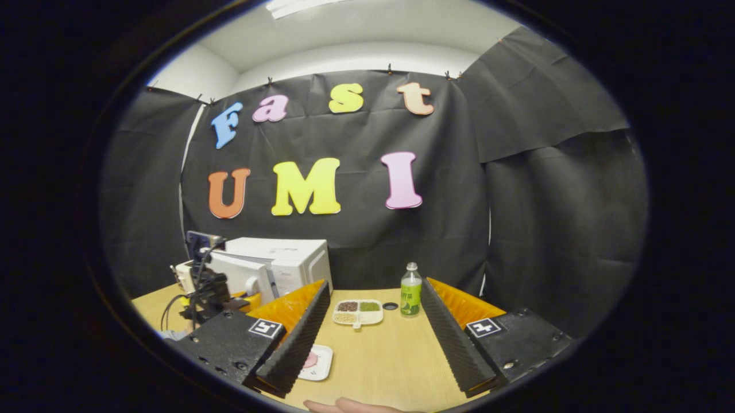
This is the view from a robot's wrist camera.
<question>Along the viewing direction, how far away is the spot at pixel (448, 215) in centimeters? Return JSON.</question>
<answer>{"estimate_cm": 78.9}</answer>
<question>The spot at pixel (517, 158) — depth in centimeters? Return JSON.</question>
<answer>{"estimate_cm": 53.4}</answer>
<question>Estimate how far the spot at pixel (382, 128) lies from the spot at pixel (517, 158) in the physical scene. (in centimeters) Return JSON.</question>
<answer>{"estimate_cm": 65.2}</answer>
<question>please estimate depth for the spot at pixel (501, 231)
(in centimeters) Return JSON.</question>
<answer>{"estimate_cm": 64.8}</answer>
